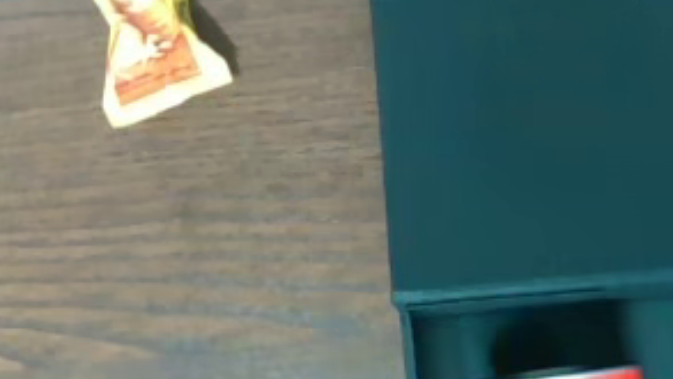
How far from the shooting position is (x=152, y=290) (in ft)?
1.252

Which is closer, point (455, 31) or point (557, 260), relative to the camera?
point (557, 260)

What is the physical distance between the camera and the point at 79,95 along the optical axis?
409 mm

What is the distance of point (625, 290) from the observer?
0.292 m

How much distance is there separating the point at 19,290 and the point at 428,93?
236 mm

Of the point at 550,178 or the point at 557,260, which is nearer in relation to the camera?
the point at 557,260

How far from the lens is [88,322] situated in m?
0.382

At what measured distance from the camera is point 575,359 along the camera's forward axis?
34.9 centimetres

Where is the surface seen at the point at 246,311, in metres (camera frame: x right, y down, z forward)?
(-0.045, 0.062, 0.373)

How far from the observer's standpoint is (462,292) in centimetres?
28.2

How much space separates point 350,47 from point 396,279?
15.4cm

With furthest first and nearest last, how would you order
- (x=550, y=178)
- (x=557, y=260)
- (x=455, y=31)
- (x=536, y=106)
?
1. (x=455, y=31)
2. (x=536, y=106)
3. (x=550, y=178)
4. (x=557, y=260)

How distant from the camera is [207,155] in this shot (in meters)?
0.393

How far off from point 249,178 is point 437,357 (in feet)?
0.430

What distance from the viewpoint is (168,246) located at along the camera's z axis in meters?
0.385

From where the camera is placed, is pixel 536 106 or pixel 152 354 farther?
pixel 152 354

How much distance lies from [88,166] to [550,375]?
10.16 inches

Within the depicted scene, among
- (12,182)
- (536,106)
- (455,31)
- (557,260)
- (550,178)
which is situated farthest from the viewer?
(12,182)

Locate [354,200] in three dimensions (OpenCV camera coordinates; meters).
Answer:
(0.009, 0.006, 0.378)

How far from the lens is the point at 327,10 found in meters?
0.401

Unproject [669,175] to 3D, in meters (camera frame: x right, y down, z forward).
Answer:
(0.134, -0.005, 0.303)

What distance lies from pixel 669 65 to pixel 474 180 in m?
0.110

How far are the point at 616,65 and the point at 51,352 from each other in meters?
0.313
